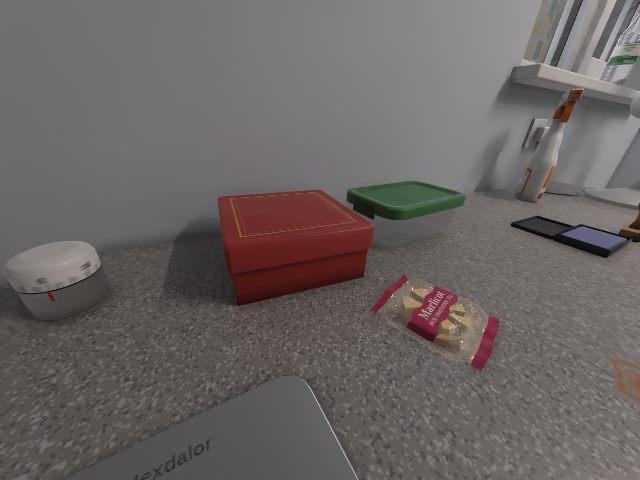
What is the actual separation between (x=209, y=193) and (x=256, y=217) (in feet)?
0.49

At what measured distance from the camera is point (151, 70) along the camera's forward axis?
29.8 cm

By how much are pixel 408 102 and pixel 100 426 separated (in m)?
0.62

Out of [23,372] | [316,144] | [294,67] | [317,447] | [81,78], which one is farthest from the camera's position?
[316,144]

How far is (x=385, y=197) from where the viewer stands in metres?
0.40

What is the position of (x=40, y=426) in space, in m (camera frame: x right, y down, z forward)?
(-0.181, 0.121, 0.155)

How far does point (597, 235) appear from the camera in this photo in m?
0.44

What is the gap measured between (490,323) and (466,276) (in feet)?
0.34

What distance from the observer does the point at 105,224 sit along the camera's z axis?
342 millimetres

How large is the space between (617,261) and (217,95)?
66.8 centimetres

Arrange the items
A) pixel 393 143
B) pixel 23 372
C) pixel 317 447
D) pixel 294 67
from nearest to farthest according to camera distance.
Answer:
pixel 317 447, pixel 23 372, pixel 294 67, pixel 393 143

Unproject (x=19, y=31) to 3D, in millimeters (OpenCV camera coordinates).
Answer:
(-305, -211, 242)

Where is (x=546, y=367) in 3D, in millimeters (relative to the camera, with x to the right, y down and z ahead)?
(197, 111, 207)

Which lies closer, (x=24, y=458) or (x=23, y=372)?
(x=24, y=458)

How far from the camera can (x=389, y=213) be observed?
0.35 m

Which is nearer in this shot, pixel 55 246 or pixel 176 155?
pixel 55 246

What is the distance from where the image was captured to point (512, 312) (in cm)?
26.7

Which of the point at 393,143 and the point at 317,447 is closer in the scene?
the point at 317,447

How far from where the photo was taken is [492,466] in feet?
0.48

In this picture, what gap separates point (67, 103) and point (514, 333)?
0.55 m

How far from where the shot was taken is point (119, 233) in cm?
35.4

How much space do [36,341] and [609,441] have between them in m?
0.45

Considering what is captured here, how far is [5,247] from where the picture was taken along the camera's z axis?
0.995 ft
